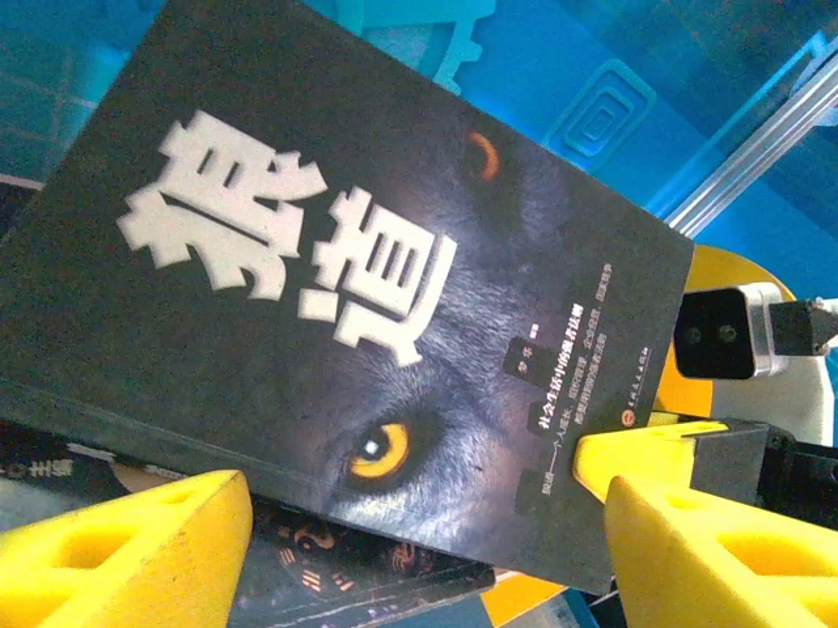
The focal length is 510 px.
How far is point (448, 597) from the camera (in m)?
0.16
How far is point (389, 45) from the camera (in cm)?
39.5
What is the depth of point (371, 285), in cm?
15.2
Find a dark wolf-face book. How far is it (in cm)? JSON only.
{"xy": [295, 271], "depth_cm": 14.2}
